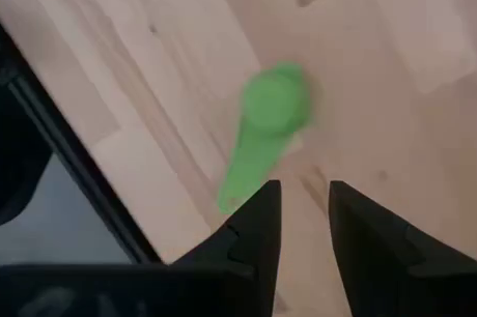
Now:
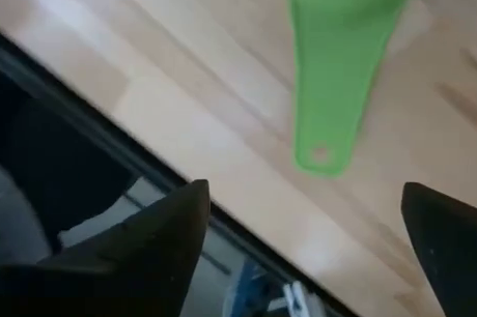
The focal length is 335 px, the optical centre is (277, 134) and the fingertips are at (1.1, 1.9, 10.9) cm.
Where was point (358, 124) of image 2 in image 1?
[258, 189]
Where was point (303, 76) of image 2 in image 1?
[236, 157]
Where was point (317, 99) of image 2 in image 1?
[240, 171]
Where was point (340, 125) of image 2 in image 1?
[248, 188]
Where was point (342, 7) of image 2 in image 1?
[264, 126]
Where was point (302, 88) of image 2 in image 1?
[233, 163]
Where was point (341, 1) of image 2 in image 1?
[266, 126]
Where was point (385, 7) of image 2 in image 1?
[284, 134]
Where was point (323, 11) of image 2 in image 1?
[256, 126]
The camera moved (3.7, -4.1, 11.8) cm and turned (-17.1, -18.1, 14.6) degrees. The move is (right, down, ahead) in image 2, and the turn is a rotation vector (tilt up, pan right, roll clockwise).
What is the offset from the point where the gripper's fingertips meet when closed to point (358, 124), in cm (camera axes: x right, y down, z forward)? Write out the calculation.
In image 1: (258, 189)
Lens distortion: small
Without the rotation = (258, 189) rotated by (17.1, 18.1, -14.6) degrees = (367, 78)
Parallax in y = 78 - 124 = -46 px
Pixels from centre = 78 - 134 = -56 px
Depth = (focal length * move down - pixels from centre * move ahead) / parallax = (335 * (-4.1) - (-56) * 11.8) / (-46) = (-1373.5 - (-660.8)) / (-46) = -712.7 / (-46) = 15.5 cm
Right of the camera = (x - centre x) * depth / focal length = (358 - 277) * 15.5 / 335 = 3.7 cm
Down from the camera = (y - centre y) * depth / focal length = (124 - 134) * 15.5 / 335 = -0.5 cm
From the fingertips = (right, down, depth) - fingertips = (3.7, -0.5, 15.5) - (1.1, 1.9, 10.9) = (2.6, -2.4, 4.6) cm
Between the fingers? no
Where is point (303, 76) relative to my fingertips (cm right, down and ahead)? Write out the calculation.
In image 1: (236, 157)
Lens distortion: small
Without the rotation = (236, 157) rotated by (17.1, 18.1, -14.6) degrees = (337, 52)
Parallax in x = 337 - 303 = 34 px
Pixels from centre = 337 - 277 = 60 px
Depth = (focal length * move right - pixels from centre * move ahead) / parallax = (335 * 3.7 - 60 * 11.8) / 34 = (1239.5 - 708) / 34 = 531.5 / 34 = 15.6 cm
Right of the camera = (x - centre x) * depth / focal length = (303 - 277) * 15.6 / 335 = 1.2 cm
Down from the camera = (y - centre y) * depth / focal length = (76 - 134) * 15.6 / 335 = -2.7 cm
From the fingertips = (right, down, depth) - fingertips = (1.2, -2.7, 15.6) - (1.1, 1.9, 10.9) = (0.1, -4.6, 4.7) cm
Between the fingers? no
